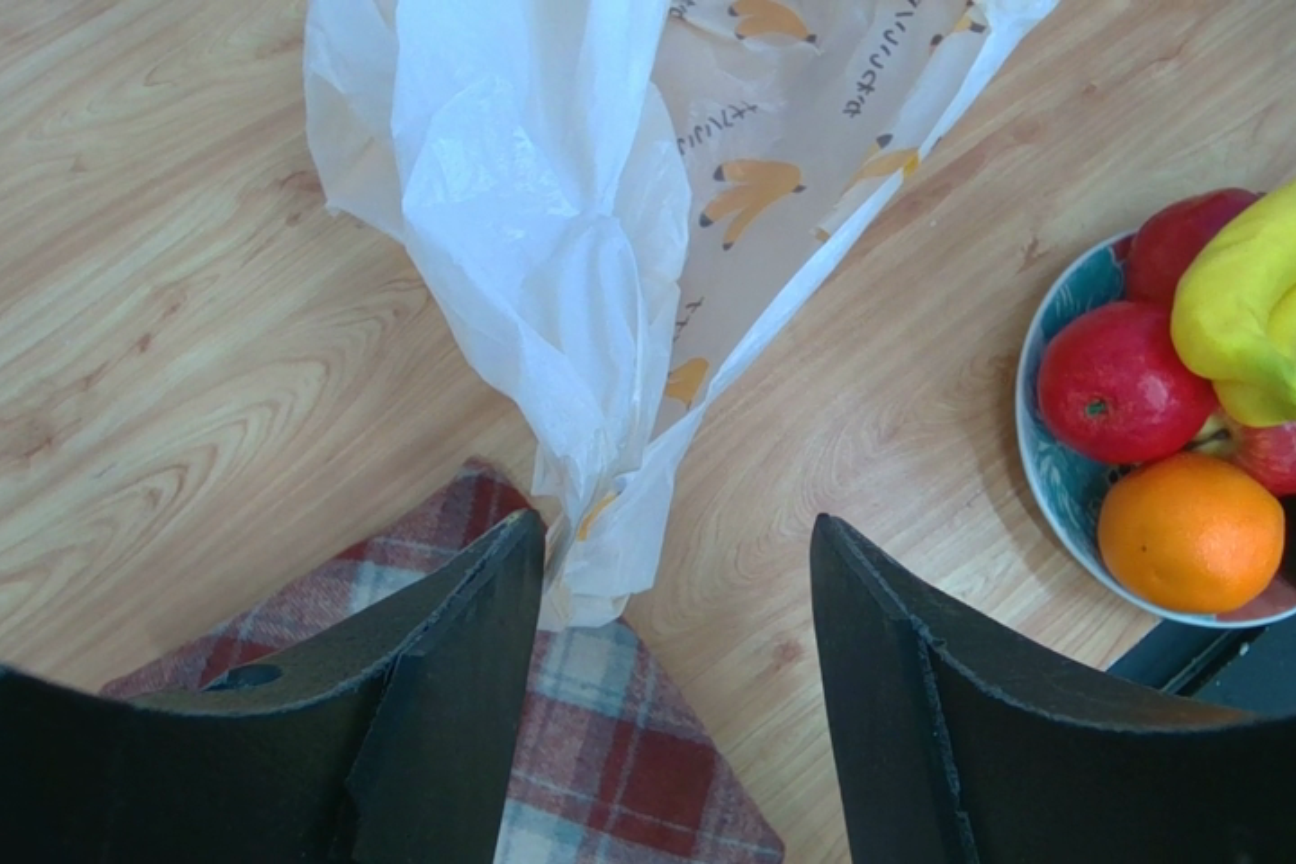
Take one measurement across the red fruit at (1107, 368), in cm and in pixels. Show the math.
Physical size: about 7.5 cm
Edge pixels: (1078, 318), (1160, 457)
Size in pixels = sqrt((1160 - 1078)^2 + (457 - 318)^2) = 161 px
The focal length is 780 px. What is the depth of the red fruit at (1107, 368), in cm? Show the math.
Depth = focal length * physical size / size in pixels = 780 * 7.5 / 161 = 36.3 cm
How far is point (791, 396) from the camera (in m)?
0.416
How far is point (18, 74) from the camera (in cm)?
40.0
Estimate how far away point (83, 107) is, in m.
0.401
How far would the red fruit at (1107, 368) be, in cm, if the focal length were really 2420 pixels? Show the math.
Depth = focal length * physical size / size in pixels = 2420 * 7.5 / 161 = 112.7 cm
